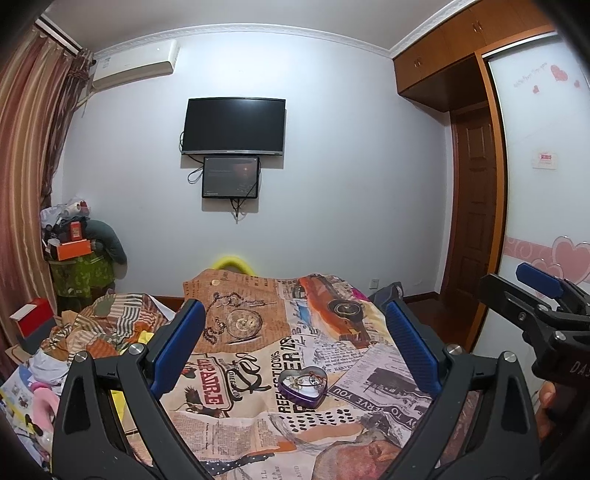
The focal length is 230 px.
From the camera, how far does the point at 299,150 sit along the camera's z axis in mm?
1599

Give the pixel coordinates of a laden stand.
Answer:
(81, 266)

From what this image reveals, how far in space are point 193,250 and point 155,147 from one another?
0.853 metres

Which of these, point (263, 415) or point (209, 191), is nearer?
point (263, 415)

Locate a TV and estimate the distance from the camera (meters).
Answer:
(236,126), 1.413 meters

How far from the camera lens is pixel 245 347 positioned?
2.109ft

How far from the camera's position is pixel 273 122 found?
1.461m

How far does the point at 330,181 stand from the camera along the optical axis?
1.687 meters

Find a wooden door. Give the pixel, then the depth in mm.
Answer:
(476,222), 1589 mm

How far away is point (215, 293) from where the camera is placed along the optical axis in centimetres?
80.3

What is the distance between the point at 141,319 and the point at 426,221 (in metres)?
2.356

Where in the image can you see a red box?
(33, 318)

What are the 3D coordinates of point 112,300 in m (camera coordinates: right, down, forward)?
(-0.986, 0.336, 0.889)

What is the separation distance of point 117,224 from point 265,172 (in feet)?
4.148

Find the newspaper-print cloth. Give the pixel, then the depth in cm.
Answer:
(258,369), 46.4 cm

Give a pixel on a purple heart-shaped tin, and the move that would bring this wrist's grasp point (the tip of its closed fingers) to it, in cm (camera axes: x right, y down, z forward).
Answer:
(303,386), offset (1.6, 25.7, 24.8)

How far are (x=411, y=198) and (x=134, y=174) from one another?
2.355 meters

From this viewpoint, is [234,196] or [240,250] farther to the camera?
[240,250]

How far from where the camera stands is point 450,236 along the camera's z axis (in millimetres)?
1926

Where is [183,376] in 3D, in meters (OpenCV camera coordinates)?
(-0.246, 0.304, 0.386)

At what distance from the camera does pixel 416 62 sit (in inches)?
50.63

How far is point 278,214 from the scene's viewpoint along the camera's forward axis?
64.93 inches

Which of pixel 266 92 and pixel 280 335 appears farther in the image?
pixel 266 92
